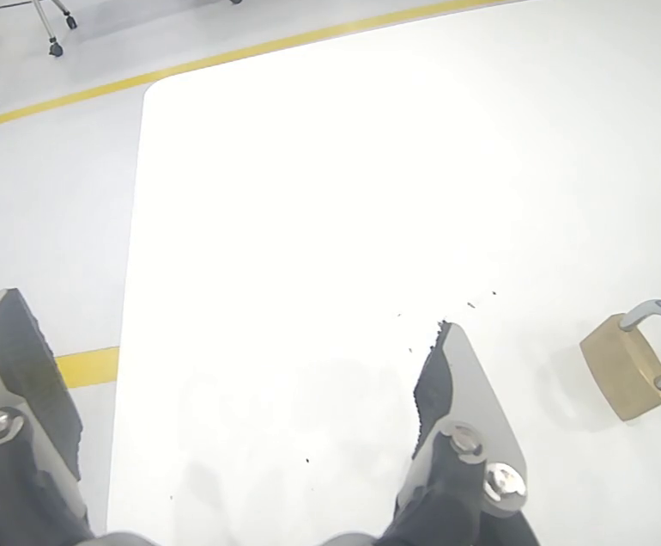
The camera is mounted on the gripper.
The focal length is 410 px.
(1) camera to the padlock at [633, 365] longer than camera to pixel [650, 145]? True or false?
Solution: false
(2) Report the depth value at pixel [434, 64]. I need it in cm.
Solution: 42.5 centimetres
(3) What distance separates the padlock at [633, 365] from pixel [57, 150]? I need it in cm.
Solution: 203.3 centimetres
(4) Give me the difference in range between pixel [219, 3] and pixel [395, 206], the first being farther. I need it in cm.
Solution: 195.8 centimetres
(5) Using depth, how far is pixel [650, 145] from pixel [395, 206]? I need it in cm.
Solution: 19.5 centimetres
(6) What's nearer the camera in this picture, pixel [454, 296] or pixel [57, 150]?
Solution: pixel [454, 296]
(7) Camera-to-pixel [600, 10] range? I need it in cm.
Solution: 46.7 centimetres
